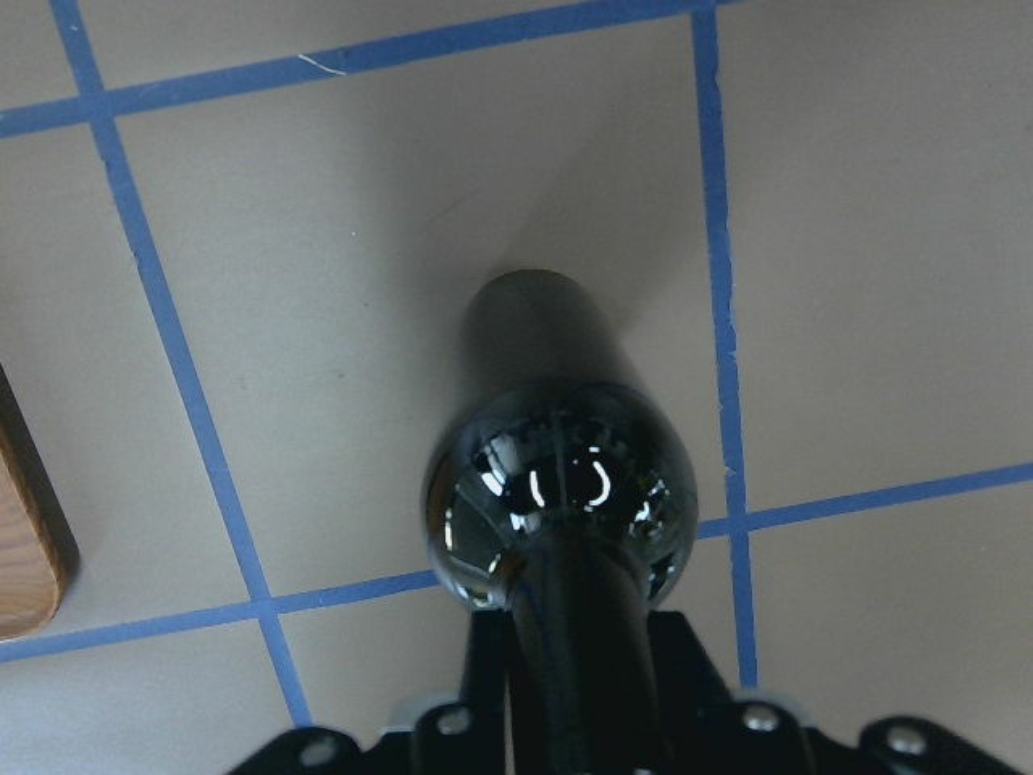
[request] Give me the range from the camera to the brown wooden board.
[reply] ~36.0 centimetres
